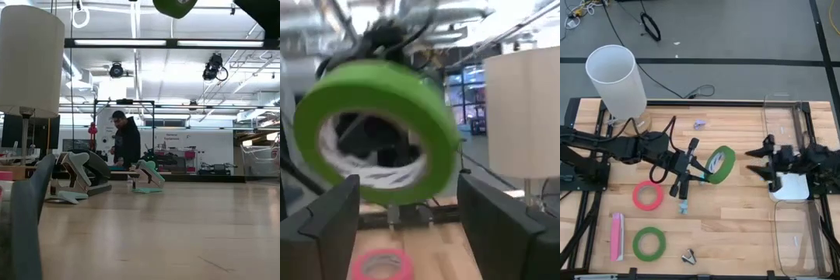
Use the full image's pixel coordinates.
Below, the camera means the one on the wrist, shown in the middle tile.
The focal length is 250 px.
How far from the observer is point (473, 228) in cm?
9.3

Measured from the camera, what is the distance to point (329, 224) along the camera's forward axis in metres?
0.061

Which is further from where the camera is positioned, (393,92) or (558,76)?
(558,76)

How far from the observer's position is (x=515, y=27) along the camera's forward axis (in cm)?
472.2

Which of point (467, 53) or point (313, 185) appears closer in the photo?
point (313, 185)

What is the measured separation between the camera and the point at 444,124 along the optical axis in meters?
0.158

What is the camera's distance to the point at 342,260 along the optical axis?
74mm

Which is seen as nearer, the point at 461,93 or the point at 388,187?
the point at 388,187

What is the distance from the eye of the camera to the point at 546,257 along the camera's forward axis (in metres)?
0.061

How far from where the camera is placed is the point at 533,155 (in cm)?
51.6

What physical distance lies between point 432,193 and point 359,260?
403mm

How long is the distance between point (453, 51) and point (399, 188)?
4.816 metres

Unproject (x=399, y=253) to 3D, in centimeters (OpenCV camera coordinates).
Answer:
(-4.5, 24.0, 53.1)

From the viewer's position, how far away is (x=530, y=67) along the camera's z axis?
1.561ft

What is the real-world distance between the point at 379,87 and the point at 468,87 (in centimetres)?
478.9

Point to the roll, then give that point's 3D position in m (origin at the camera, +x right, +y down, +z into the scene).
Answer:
[376,128], at (-0.041, -0.011, 0.235)

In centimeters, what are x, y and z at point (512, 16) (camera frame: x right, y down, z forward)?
(157.3, -211.6, 456.6)

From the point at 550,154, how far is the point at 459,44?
452.3cm
